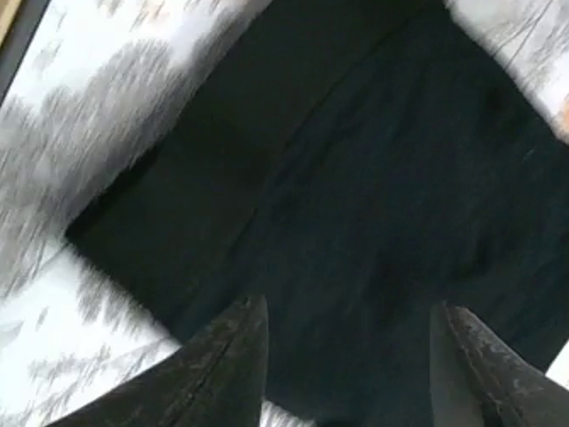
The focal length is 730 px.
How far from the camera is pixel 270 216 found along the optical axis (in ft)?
0.846

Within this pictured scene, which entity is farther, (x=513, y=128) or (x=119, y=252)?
(x=513, y=128)

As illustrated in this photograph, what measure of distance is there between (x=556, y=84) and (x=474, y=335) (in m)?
0.253

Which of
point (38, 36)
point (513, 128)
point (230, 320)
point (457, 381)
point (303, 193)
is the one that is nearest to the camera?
point (457, 381)

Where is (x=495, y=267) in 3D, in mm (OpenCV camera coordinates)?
(95, 25, 320)

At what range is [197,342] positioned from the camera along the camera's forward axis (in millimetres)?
117

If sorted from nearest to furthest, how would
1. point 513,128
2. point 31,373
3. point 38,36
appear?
point 38,36, point 31,373, point 513,128

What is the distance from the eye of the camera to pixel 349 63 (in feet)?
0.868

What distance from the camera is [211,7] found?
247 millimetres

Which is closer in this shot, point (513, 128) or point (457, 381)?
point (457, 381)

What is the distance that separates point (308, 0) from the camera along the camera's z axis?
9.75 inches

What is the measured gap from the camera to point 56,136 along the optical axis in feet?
0.765

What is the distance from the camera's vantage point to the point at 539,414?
0.273 ft

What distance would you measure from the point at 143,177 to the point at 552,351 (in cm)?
22.9

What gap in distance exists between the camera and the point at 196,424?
0.084 m

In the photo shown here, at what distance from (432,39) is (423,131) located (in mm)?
36

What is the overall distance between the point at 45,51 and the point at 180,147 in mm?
48

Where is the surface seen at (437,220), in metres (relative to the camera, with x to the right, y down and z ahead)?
(0.065, 0.003, 0.302)

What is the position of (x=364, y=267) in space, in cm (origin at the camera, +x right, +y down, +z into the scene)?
(3.1, 2.1, 28.0)

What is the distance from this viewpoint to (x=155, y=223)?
23.2 cm

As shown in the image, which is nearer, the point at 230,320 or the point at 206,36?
the point at 230,320

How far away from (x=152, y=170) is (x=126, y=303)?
52 mm

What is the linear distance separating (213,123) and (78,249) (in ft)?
0.188
